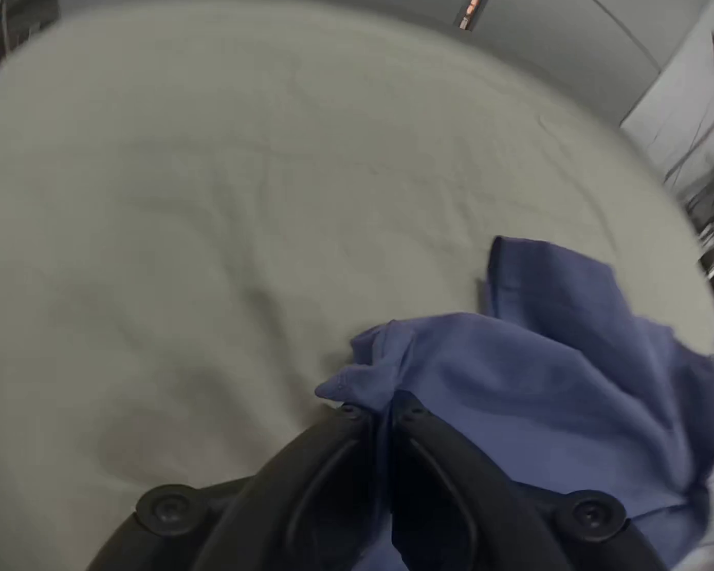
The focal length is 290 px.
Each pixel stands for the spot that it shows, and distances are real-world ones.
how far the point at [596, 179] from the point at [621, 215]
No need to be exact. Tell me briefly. Just about 7 cm.
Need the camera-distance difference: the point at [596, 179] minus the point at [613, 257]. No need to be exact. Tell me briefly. It's 6 cm deeper.
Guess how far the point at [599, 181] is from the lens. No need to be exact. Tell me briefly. About 31 cm from the camera.
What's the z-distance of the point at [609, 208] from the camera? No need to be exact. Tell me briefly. The depth is 29 cm.
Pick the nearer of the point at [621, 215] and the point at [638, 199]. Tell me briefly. The point at [621, 215] is closer.
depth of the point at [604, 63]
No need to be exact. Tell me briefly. 79 cm, roughly.
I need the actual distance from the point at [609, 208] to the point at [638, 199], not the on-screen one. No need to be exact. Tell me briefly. It comes to 27 cm.
